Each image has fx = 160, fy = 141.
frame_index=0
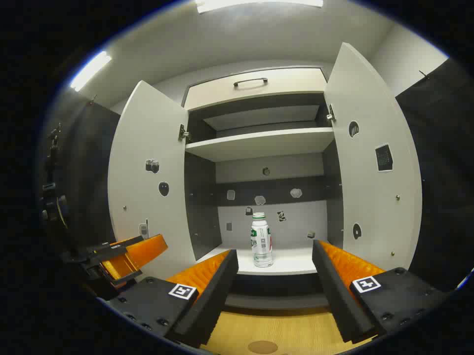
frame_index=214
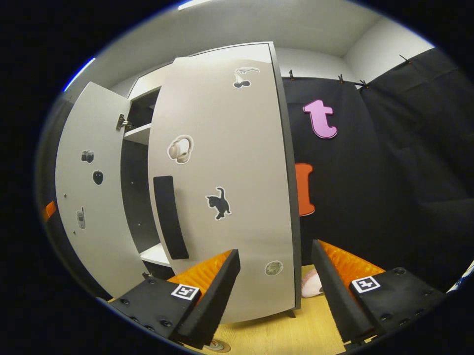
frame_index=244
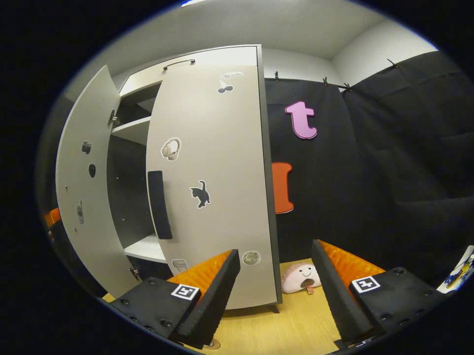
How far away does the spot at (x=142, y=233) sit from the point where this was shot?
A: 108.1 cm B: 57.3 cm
B
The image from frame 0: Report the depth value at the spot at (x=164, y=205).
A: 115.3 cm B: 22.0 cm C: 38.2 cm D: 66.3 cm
C
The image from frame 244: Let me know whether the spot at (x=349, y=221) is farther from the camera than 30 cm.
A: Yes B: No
A
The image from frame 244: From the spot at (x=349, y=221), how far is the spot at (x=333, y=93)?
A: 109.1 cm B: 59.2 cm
A
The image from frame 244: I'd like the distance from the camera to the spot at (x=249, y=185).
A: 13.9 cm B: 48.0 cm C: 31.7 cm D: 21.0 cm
C
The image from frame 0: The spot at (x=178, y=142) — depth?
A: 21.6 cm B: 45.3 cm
B
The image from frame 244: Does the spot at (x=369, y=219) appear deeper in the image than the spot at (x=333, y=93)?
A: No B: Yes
A
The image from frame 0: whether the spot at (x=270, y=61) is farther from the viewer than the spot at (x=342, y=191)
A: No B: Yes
B
